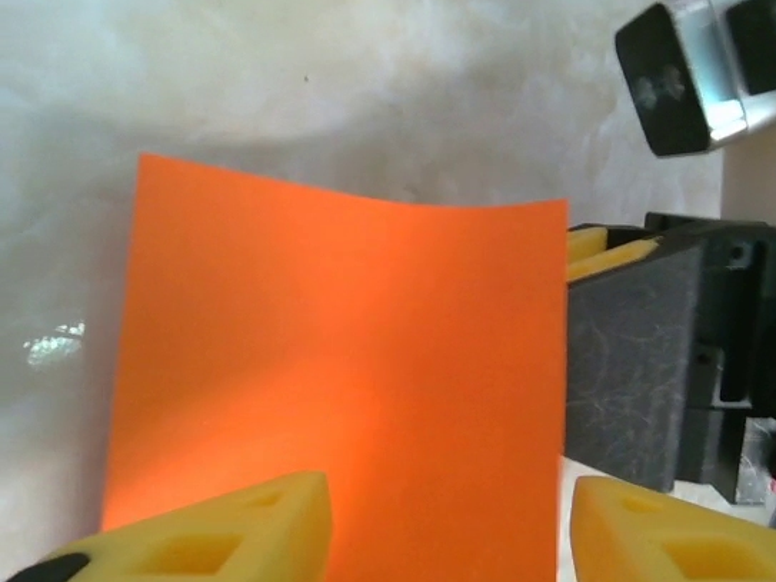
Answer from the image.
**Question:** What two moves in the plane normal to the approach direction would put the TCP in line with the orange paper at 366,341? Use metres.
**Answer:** Left 0.020 metres / up 0.007 metres

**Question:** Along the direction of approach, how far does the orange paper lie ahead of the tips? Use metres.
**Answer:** About 0.041 metres

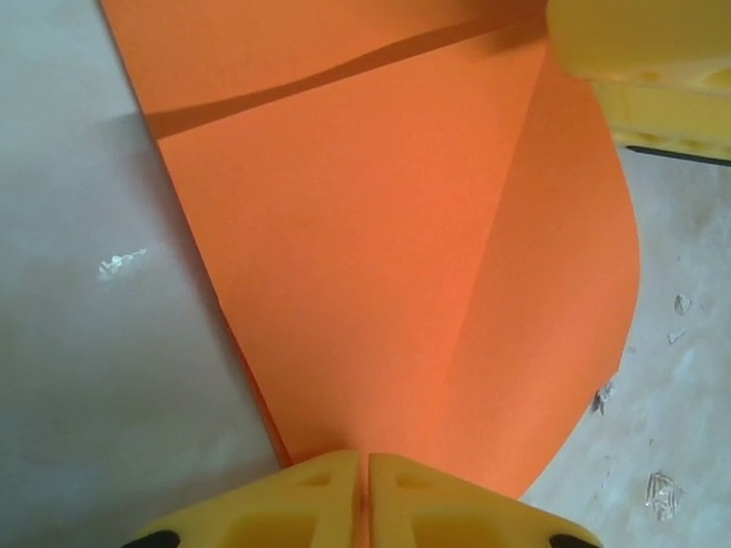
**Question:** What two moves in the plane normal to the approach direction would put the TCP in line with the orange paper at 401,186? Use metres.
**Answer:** Right 0.007 metres / up 0.044 metres

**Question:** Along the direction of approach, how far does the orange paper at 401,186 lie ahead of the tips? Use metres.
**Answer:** About 0.028 metres

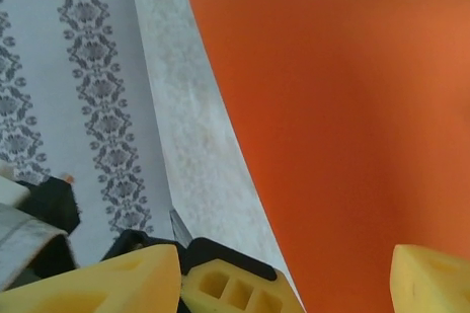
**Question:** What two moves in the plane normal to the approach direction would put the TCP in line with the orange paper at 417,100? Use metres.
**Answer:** Right 0.045 metres / up 0.017 metres

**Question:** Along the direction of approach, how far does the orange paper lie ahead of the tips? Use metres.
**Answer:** About 0.055 metres

